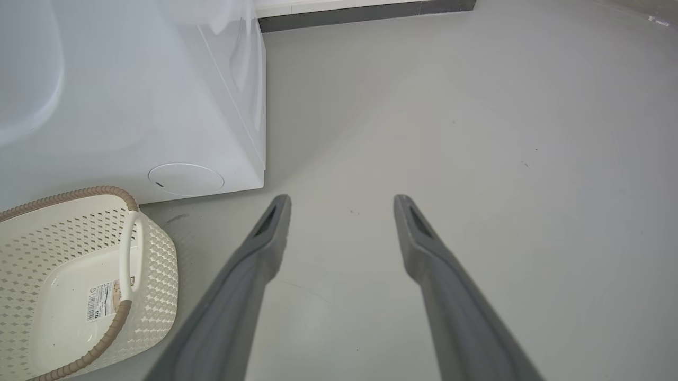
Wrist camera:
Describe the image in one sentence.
Two dark gripper fingers point out over a bare grey floor, with a white washing machine and a cream plastic basket on the left.
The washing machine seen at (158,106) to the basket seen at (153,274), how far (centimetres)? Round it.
23 cm.
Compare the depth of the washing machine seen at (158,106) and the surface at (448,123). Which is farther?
The surface at (448,123).
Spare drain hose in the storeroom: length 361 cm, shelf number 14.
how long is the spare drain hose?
The spare drain hose is 361 cm long.
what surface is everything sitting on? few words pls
A smooth grey floor
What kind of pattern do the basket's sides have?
The sides are perforated with rows of small holes.
